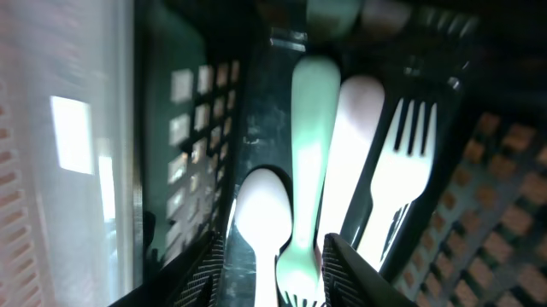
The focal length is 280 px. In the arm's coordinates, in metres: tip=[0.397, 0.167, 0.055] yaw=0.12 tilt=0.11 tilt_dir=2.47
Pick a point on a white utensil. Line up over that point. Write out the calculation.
White utensil: pixel (262, 209)
Spot straight below the gripper: (279, 180)
Offset right in the picture ≈ -0.008 m
Offset up in the picture ≈ -0.017 m
Picture right, in the arm's axes = (cos(yaw), sin(yaw)) = (cos(0.12), sin(0.12)) = (0.993, 0.120)
Picture up, in the arm's axes = (-sin(yaw), cos(yaw)) = (-0.120, 0.993)
Move = offset right × picture right + offset up × picture up = -0.008 × (0.993, 0.120) + (-0.017) × (-0.120, 0.993) = (-0.006, -0.018) m
New position = tip + move = (0.397, 0.167) + (-0.006, -0.018) = (0.391, 0.149) m
Distance to move = √((-0.006)² + (-0.018)²) = 0.019 m
Lined up already (within 0.02 m)? 0.019 < 0.02, so yes
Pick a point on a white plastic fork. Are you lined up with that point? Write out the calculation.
White plastic fork: pixel (403, 166)
Spot straight below the gripper: (279, 180)
Offset right in the picture ≈ 0.061 m
Offset up in the picture ≈ 0.013 m
Picture right, in the arm's axes = (cos(yaw), sin(yaw)) = (cos(0.12), sin(0.12)) = (0.993, 0.120)
Picture up, in the arm's axes = (-sin(yaw), cos(yaw)) = (-0.120, 0.993)
Move = offset right × picture right + offset up × picture up = 0.061 × (0.993, 0.120) + 0.013 × (-0.120, 0.993) = (0.059, 0.020) m
New position = tip + move = (0.397, 0.167) + (0.059, 0.020) = (0.456, 0.187) m
Distance to move = √(0.059² + 0.020²) = 0.062 m
Lined up (within 0.02 m)? 0.062 ≥ 0.02, so no
